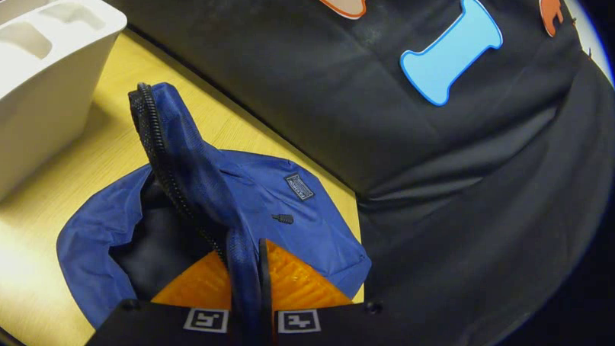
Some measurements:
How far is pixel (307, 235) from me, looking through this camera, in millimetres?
312 millimetres.

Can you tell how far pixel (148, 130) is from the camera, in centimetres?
10.3 centimetres or so.

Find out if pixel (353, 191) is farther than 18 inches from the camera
yes

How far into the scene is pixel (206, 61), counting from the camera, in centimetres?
I'd say 45.4 centimetres.

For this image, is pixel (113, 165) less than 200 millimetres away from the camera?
no

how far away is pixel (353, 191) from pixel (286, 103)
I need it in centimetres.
The distance is about 37.8 centimetres.

